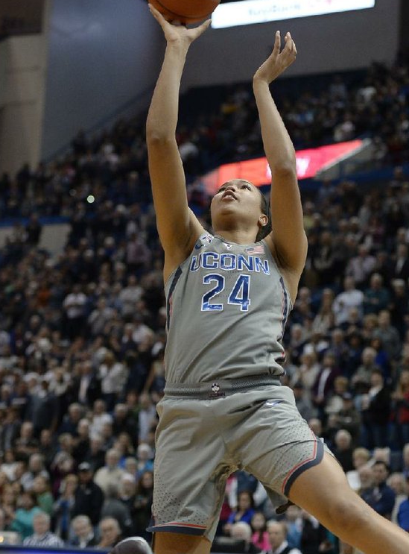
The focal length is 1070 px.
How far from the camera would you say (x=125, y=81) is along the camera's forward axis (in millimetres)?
31422

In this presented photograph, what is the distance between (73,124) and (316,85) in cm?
688

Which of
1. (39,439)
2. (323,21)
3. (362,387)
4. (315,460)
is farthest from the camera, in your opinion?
(323,21)

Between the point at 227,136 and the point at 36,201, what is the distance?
199 inches

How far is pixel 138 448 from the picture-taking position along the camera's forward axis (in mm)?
14466

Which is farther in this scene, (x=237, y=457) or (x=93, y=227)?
(x=93, y=227)

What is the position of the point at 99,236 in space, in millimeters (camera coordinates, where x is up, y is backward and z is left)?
(845, -22671, 2214)

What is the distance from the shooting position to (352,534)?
3582mm

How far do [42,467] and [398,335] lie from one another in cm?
516

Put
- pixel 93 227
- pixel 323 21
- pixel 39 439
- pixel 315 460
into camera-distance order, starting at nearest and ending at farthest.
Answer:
1. pixel 315 460
2. pixel 39 439
3. pixel 93 227
4. pixel 323 21

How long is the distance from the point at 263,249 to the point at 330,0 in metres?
25.3

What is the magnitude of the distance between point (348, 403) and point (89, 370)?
544 centimetres

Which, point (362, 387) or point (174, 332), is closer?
point (174, 332)

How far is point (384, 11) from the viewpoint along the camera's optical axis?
91.3 ft

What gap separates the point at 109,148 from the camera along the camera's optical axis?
1058 inches

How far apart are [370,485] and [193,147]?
16.2m

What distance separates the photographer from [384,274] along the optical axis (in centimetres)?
1569

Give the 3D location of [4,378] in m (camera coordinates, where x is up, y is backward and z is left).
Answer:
(-1.75, -18.51, 3.45)

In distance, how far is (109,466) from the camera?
44.8 ft

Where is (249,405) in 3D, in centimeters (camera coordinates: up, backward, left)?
(-47, -389, -16)

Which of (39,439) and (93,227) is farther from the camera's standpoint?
(93,227)

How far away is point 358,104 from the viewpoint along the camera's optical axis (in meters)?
23.4

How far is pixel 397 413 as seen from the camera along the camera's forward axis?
504 inches
